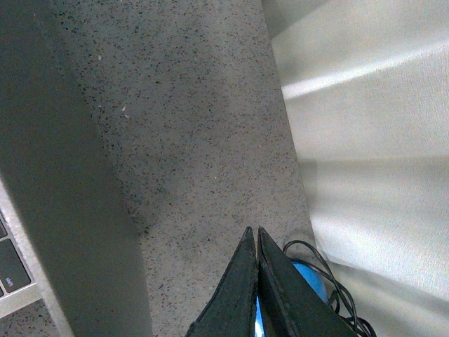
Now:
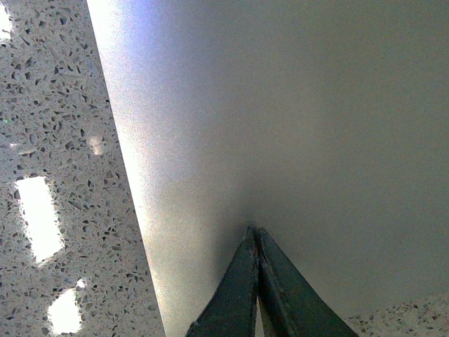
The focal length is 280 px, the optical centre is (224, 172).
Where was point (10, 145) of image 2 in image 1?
out of view
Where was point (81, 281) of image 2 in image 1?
out of view
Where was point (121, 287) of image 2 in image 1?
out of view
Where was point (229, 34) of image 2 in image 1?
out of view
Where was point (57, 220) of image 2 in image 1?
out of view
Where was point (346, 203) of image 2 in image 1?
out of view
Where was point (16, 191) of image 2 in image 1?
out of view
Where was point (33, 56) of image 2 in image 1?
out of view
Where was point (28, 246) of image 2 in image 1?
out of view
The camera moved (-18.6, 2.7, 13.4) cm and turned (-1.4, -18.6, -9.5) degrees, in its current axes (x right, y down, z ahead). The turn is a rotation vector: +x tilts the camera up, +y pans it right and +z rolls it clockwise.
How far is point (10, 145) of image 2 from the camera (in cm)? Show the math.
Same point in image 1: out of view, so can't triangulate
Depth ~ 10.6 cm
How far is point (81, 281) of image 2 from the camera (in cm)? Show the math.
Same point in image 1: out of view, so can't triangulate
Depth ~ 11.7 cm
